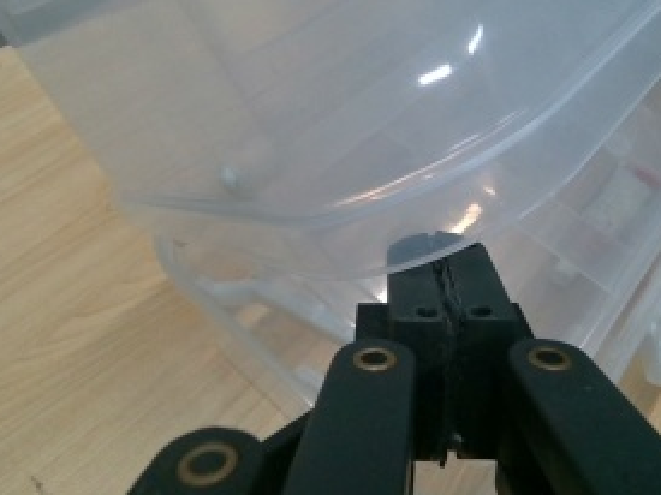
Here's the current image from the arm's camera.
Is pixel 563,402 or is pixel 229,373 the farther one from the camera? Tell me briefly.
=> Pixel 229,373 is the more distant one.
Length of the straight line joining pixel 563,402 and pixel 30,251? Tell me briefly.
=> It's about 13.6 in.
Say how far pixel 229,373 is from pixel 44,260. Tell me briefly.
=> 5.4 in or so.
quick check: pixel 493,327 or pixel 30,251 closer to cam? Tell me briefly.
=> Pixel 493,327.
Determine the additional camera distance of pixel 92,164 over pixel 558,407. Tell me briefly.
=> Close to 12.3 in.
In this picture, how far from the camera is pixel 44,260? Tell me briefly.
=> Maybe 13.0 in.
